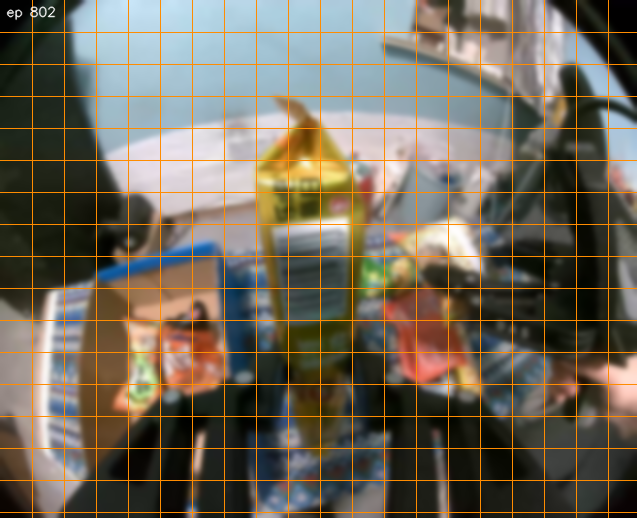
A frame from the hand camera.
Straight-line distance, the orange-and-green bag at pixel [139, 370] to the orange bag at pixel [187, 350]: 86 millimetres.
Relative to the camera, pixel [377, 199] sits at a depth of 948 millimetres.
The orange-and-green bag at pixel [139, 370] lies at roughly 240 millimetres from the camera.
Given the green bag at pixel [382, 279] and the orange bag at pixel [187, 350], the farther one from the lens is the green bag.
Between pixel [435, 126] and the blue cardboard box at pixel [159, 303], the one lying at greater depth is pixel [435, 126].
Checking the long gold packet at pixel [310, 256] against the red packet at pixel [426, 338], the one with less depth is the long gold packet.
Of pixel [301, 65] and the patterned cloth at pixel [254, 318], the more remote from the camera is pixel [301, 65].
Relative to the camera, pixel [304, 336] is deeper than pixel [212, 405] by 23 millimetres.
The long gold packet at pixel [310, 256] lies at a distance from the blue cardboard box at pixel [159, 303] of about 393 millimetres.
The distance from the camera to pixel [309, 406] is 108 millimetres.
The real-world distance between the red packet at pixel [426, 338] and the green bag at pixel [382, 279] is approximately 113 millimetres.
